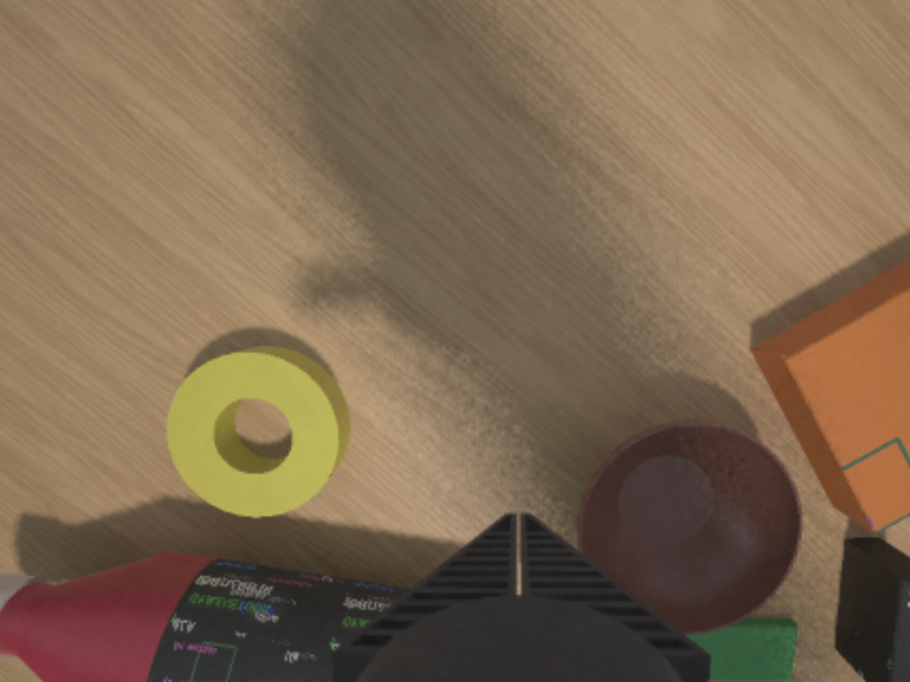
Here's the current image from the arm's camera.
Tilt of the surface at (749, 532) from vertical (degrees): 44
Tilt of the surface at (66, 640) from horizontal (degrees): 37
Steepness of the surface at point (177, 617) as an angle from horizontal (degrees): 52
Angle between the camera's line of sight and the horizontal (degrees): 82
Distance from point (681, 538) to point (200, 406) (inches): 8.4
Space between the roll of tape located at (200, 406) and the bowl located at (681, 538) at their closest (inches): 4.0
